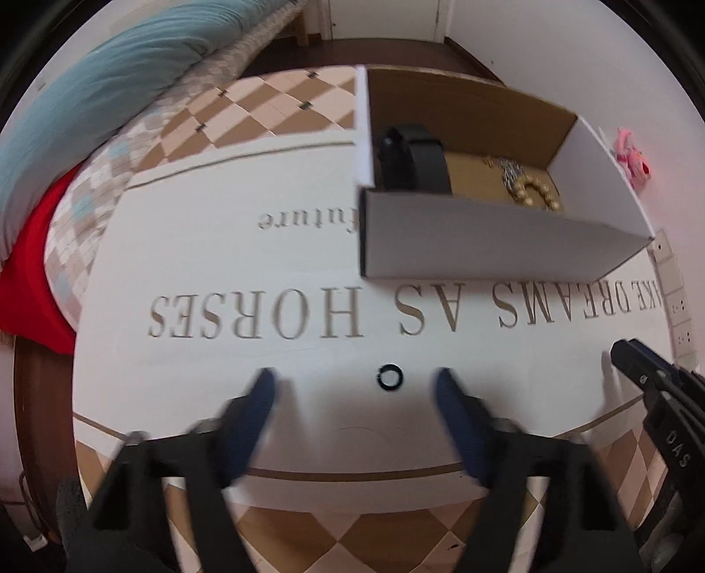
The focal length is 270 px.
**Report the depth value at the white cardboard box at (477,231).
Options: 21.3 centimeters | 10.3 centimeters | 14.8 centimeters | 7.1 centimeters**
10.3 centimeters

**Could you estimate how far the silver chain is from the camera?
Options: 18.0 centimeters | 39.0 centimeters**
18.0 centimeters

